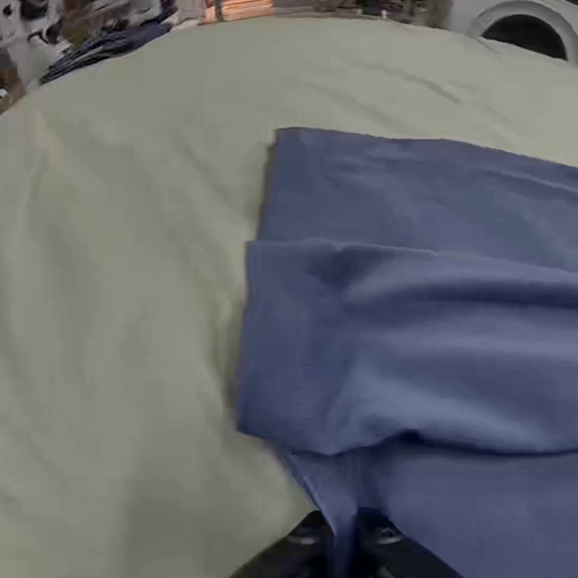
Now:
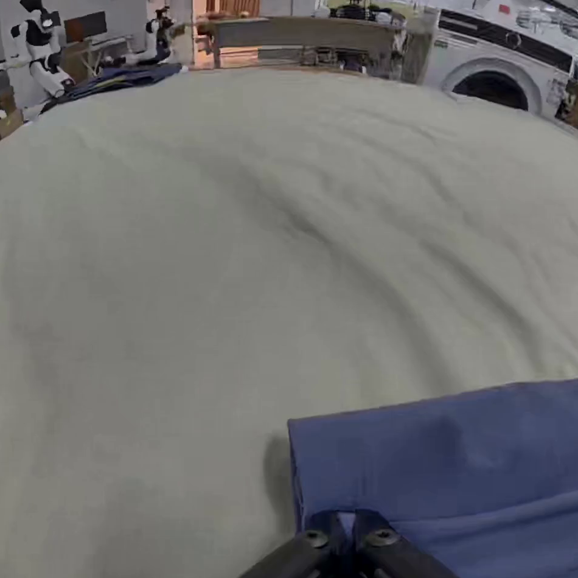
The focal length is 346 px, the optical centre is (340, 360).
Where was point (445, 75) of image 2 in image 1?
[473, 18]
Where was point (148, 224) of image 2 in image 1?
[62, 278]
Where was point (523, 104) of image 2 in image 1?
[561, 53]
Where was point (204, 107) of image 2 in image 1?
[172, 78]
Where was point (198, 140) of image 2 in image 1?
[147, 129]
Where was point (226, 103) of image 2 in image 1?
[199, 69]
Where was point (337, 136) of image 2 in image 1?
[322, 103]
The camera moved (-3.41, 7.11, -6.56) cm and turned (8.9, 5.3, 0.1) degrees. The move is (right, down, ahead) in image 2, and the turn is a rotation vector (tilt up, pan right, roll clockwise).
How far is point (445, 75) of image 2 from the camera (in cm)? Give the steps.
In image 1: (473, 18)
Lens distortion: too large to triangulate
Estimated depth ≈ 97.5 cm
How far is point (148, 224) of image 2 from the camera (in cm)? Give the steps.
In image 1: (62, 278)
Lens distortion: too large to triangulate
Estimated depth ≈ 20.3 cm
